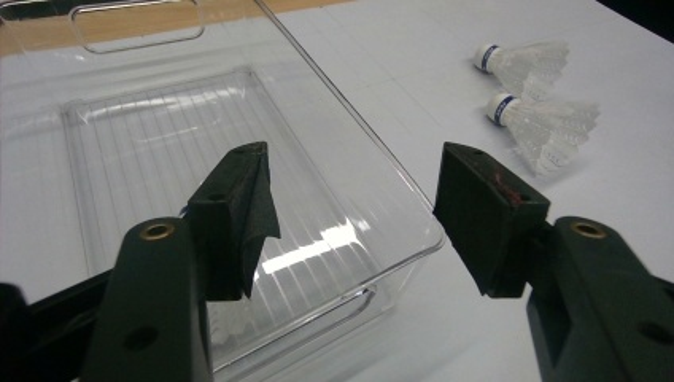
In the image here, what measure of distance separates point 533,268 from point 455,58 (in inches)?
13.64

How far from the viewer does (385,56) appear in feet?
1.18

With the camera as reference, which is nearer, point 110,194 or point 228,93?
point 110,194

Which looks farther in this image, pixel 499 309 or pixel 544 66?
pixel 544 66

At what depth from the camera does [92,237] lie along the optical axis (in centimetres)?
20.7

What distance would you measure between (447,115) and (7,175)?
335 millimetres

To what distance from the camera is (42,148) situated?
0.793 ft

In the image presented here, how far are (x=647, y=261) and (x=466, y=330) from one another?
0.15m

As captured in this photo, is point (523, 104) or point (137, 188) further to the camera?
point (523, 104)

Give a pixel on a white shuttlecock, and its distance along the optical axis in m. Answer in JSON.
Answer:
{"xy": [544, 126], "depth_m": 0.253}

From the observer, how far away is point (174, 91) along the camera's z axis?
0.29m

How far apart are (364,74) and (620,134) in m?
0.25

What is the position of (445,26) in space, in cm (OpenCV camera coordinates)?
(13.1, -20.0, 41.5)

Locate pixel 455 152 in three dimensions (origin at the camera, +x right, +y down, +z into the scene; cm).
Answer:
(3.6, -1.2, 10.4)

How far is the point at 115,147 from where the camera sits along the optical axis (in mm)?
250

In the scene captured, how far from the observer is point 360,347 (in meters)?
0.19

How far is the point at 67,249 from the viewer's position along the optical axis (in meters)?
0.20

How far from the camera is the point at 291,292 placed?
0.657ft
